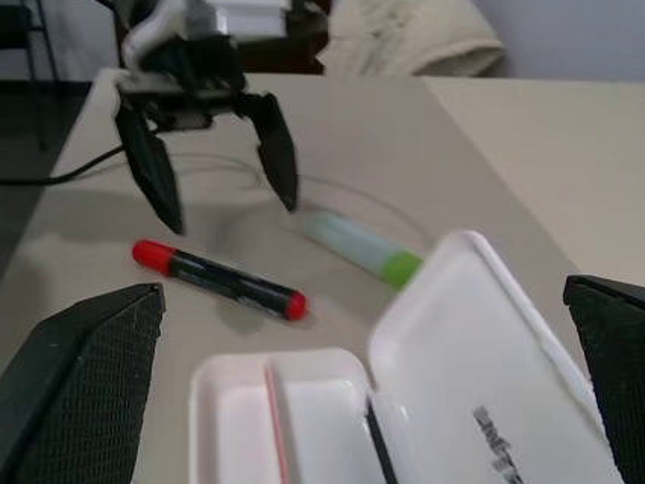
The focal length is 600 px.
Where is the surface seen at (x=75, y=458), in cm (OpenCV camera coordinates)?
(-2.8, 2.4, 6.6)

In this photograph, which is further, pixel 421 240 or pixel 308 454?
pixel 421 240

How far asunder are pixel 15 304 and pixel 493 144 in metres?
0.462

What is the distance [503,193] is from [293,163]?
23.7 centimetres

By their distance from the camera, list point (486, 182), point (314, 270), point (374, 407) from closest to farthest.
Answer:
point (374, 407) < point (314, 270) < point (486, 182)

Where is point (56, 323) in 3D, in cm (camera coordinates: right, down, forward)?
(-3.4, 1.0, 7.5)

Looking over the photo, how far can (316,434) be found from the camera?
281 mm

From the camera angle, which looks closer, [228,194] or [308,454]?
[308,454]

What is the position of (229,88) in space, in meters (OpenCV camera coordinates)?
(-0.051, -0.085, 0.333)

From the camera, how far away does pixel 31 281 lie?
14.52 inches

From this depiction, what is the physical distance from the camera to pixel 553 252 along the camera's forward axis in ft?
1.464

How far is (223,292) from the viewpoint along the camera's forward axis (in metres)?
0.364

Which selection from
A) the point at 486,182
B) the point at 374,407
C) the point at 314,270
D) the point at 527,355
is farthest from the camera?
the point at 486,182

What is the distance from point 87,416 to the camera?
69 mm

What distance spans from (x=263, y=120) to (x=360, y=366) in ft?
0.518

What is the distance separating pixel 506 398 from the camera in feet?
0.743

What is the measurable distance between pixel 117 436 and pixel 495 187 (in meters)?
0.487

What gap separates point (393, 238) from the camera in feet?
1.441

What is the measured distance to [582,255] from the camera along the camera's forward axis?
446 millimetres

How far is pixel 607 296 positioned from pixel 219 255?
1.107ft

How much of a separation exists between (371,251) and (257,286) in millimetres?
87

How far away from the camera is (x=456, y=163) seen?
22.12 inches

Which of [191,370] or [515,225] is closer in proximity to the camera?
[191,370]
